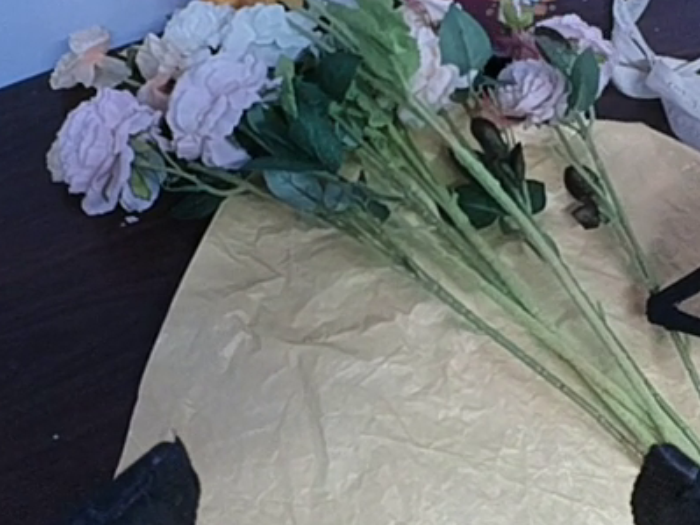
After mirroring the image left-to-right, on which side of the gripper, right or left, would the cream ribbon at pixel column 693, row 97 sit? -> left
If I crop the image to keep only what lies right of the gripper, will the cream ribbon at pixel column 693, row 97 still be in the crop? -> yes
